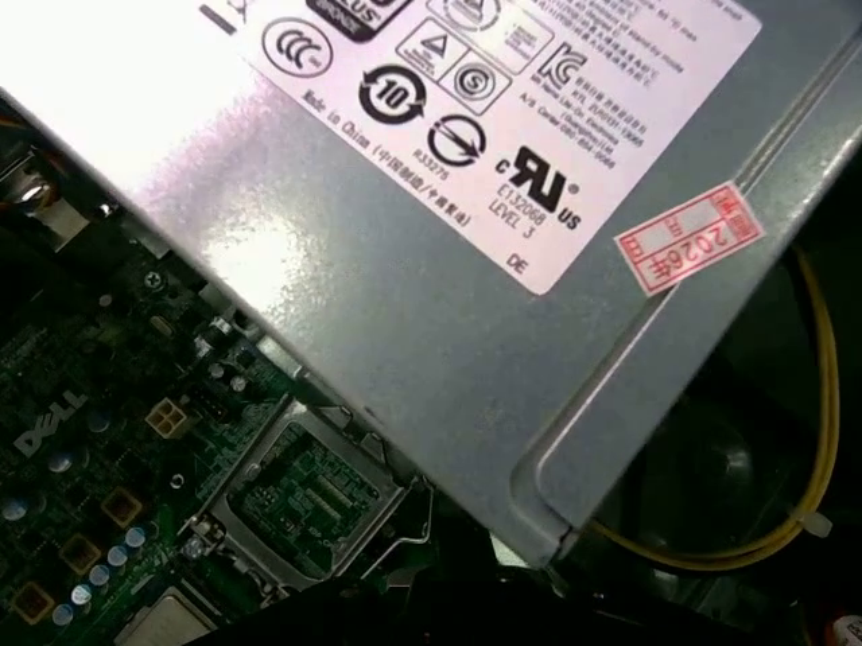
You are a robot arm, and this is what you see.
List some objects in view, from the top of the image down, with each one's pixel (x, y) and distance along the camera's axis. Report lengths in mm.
yellow cable: [826, 455]; 122 mm
green computer motherboard: [164, 482]; 178 mm

